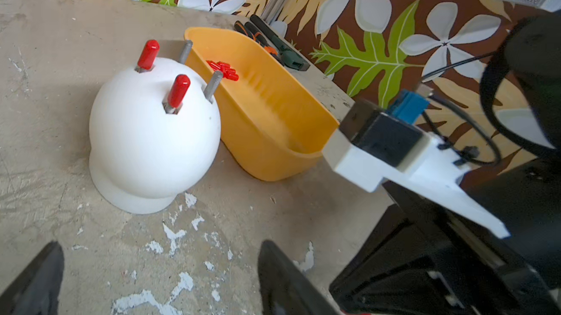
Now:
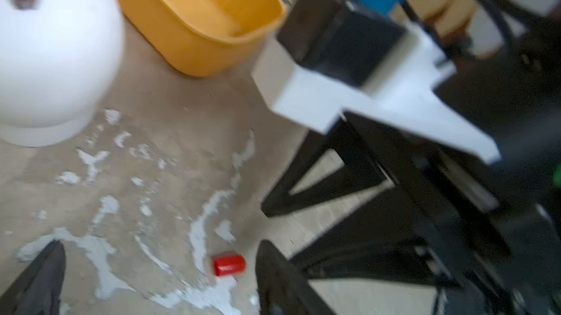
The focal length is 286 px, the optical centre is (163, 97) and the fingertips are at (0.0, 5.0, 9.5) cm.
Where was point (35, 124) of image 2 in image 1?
[140, 194]
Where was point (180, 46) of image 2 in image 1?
[248, 148]
